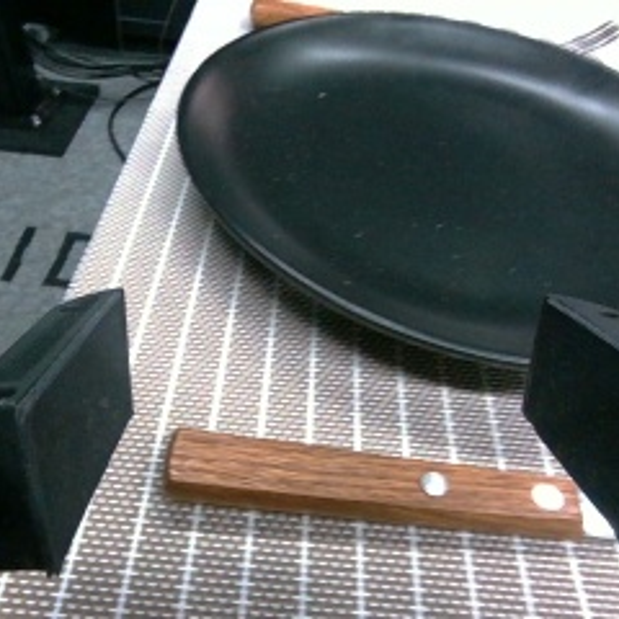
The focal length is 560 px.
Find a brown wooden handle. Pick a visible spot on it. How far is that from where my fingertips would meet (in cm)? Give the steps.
Where the fingertips would meet: pixel (326, 347), depth: about 11.4 cm
Brown wooden handle: pixel (277, 475), depth: about 12.4 cm
Forward = object depth - fingertip depth = 12.4 - 11.4 = 1.0 cm
Right of the fingertips: about -1.0 cm
Down from the fingertips: about 2.9 cm
Distance = sqrt(forward^2 + right^2 + down^2) = sqrt(1.0^2 + (-1.0)^2 + 2.9^2) = 3.2 cm
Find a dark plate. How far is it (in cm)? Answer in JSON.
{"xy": [450, 174], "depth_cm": 22.2}
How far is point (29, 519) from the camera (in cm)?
6.8
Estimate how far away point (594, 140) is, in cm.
24.4
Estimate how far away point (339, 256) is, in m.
0.18
